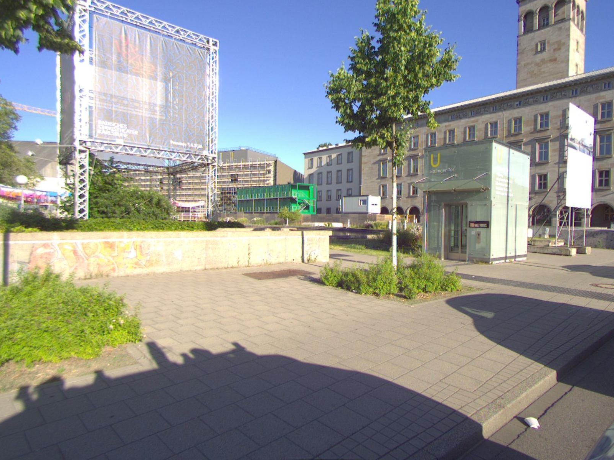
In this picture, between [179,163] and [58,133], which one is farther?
[179,163]

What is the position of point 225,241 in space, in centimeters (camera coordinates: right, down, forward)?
(-209, 28, 991)

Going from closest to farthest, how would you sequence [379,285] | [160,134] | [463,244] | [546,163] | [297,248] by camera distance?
[379,285], [297,248], [463,244], [160,134], [546,163]

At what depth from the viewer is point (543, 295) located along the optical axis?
286 inches

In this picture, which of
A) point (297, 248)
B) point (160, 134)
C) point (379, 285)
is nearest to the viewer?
point (379, 285)

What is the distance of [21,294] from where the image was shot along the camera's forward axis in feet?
15.5

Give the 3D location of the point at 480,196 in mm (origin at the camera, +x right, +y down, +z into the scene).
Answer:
(6203, -1166, 13278)

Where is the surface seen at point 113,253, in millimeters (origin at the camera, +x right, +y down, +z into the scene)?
(-4098, 482, 8341)

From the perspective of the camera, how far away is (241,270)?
30.8 feet

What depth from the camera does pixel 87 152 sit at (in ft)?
53.4

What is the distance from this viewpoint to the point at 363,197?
206ft

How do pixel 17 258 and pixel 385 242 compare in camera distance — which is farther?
pixel 385 242

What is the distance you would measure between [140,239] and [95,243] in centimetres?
87

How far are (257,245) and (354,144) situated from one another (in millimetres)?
3845

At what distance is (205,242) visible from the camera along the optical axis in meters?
9.60

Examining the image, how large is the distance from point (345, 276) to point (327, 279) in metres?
0.38

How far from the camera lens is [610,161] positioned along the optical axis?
4538 centimetres

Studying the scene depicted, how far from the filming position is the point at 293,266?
10.1 m

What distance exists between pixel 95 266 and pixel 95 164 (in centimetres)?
921

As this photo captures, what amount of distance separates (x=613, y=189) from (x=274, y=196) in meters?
56.3

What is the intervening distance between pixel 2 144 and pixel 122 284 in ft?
223

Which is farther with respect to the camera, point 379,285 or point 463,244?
point 463,244

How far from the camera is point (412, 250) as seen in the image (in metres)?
16.9
